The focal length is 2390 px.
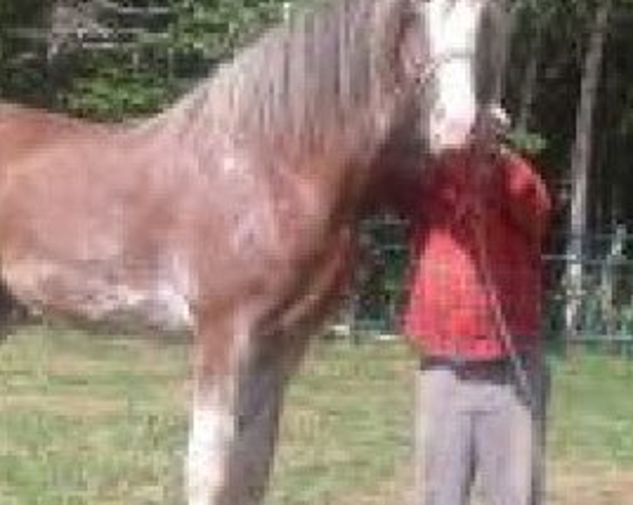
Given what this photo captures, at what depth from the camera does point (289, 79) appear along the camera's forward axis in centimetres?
811

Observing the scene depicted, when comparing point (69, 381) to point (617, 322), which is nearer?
point (69, 381)

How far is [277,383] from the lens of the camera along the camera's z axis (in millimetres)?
8291

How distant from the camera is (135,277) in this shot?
8.32m

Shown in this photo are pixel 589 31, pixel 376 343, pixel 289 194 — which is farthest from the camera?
pixel 589 31

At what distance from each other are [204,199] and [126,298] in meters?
0.50

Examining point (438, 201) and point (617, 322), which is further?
point (617, 322)

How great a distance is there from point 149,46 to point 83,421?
11.3 metres

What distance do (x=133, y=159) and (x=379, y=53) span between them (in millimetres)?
1033

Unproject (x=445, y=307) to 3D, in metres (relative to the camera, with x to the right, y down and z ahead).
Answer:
(0.44, 0.19, 8.14)

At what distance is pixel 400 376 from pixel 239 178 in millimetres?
10070

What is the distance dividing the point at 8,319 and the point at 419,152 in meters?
1.91

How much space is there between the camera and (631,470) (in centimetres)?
1257

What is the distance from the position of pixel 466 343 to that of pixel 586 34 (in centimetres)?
1957

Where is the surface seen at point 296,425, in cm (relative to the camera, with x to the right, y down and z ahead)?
(-12, 100, 1374)

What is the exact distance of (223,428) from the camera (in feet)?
26.5

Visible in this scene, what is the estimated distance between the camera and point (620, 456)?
43.0 ft

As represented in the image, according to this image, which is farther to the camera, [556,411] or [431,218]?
[556,411]

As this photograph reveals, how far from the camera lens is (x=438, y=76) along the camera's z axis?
25.3 feet

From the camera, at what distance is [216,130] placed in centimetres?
824

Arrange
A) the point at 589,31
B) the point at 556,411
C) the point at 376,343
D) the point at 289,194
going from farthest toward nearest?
the point at 589,31, the point at 376,343, the point at 556,411, the point at 289,194

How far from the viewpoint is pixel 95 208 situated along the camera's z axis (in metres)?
8.41

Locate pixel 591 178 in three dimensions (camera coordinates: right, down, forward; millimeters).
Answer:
(3486, -942, 30287)
